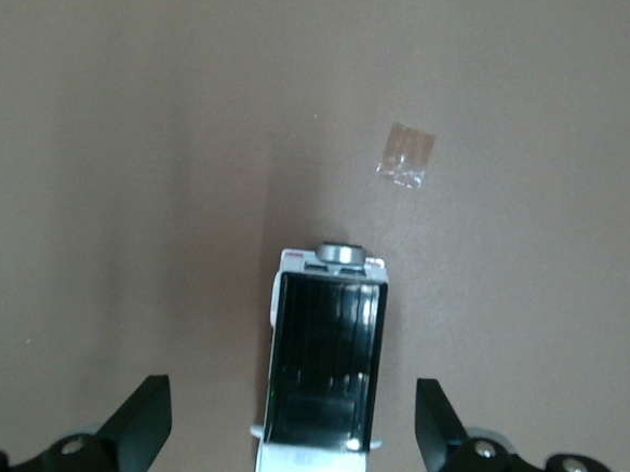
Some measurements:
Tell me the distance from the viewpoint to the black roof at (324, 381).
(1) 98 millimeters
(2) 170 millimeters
2
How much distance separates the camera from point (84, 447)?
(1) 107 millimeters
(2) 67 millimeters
1
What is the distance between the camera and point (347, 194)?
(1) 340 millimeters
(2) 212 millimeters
2
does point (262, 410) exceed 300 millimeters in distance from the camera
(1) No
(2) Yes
1
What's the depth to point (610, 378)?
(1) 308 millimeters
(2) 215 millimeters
2
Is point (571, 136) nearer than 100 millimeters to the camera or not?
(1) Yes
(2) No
2
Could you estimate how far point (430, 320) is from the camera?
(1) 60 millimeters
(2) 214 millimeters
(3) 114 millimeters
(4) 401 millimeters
2
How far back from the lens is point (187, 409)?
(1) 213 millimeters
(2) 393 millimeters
1
